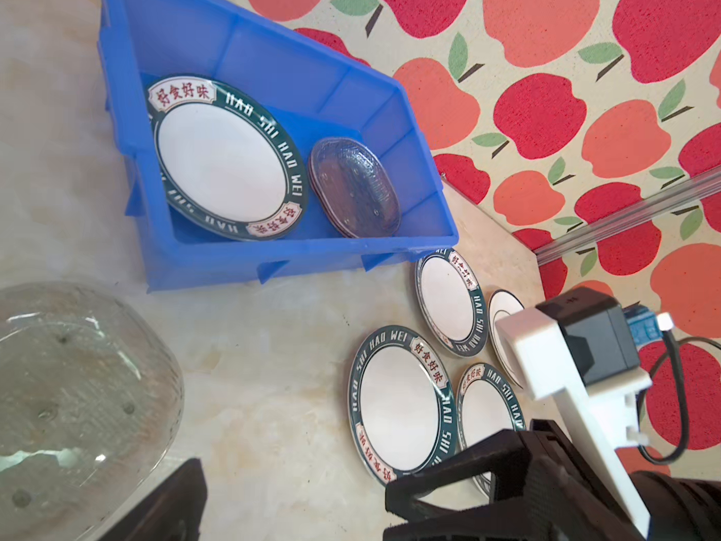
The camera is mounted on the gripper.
### If the wrist turned the camera away from the blue plastic bin seen at column 171, row 29, would it be turning right or left?
right

### Placing a thin print of this photo face down on a lightbox and looking down through the paper, which side would the blue plastic bin seen at column 171, row 29 appear on: right or left?
right

